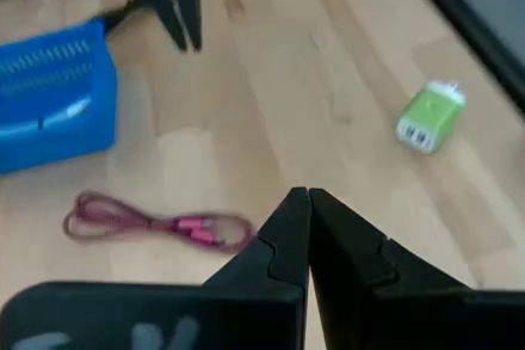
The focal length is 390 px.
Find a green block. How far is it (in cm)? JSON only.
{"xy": [427, 116], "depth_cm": 27.3}
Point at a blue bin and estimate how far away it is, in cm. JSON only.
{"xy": [19, 99], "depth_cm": 39.0}
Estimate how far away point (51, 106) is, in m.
0.380
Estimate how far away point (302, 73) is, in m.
0.353
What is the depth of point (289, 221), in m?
0.081
